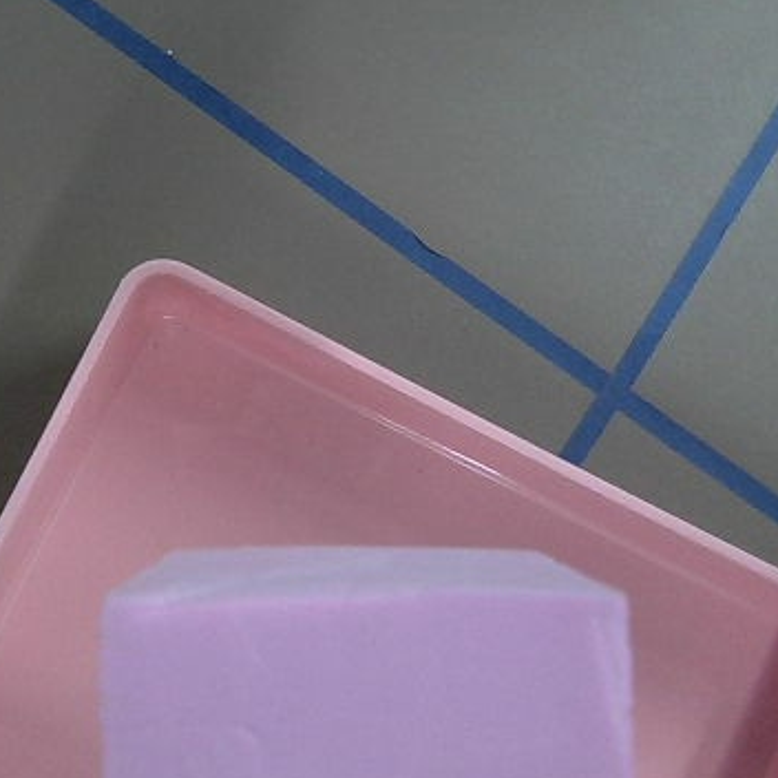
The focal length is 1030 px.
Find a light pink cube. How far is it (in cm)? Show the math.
Position in the image: (290, 684)
Edge pixels: (102, 687), (631, 687)
Apparent span = 631 − 102 = 529 px
Actual span ≈ 6.1 cm
Distance from the camera = focal length × actual span / apparent span = 1030 × 6.1 / 529 = 11.9 cm
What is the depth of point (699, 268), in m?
0.43
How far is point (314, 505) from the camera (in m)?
0.40
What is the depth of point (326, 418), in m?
0.40
